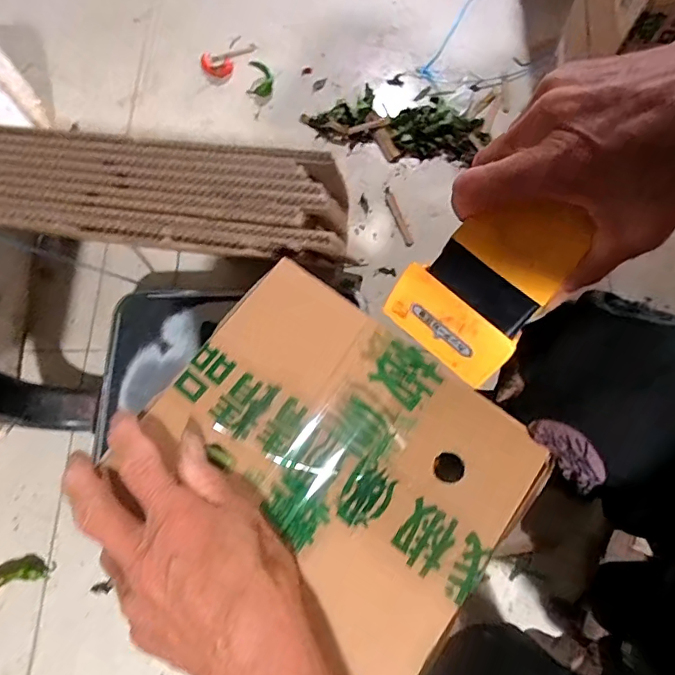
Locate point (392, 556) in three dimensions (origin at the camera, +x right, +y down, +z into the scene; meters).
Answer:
(0.031, 0.121, 0.263)

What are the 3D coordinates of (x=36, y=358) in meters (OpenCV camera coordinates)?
(-0.452, 0.031, 0.712)

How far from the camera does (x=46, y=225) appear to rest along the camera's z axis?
377 mm

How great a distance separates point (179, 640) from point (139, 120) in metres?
0.83

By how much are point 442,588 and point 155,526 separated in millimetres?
155

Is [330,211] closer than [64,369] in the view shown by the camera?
Yes

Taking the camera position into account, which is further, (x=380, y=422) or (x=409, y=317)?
(x=380, y=422)

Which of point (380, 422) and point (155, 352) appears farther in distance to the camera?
point (155, 352)

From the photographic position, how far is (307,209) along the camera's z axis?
38.0 cm

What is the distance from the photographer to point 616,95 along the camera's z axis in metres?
0.20

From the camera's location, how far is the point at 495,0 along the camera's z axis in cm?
77.9

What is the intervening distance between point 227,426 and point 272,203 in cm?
18.8

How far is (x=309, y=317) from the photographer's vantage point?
30.2cm

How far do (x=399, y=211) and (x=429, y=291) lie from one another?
557 millimetres

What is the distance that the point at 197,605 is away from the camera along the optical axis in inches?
8.75

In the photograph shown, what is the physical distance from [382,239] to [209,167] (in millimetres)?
390

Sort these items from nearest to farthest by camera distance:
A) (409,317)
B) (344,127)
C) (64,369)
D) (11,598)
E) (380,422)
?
(409,317), (380,422), (11,598), (64,369), (344,127)

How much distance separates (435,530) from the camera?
26.6cm

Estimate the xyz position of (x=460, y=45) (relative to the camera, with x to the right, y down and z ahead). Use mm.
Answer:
(212, -502, 814)

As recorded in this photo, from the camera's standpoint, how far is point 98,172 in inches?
15.47

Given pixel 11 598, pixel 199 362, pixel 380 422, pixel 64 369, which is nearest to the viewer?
pixel 380 422

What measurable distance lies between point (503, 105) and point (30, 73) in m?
0.81

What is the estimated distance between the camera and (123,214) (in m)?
0.37
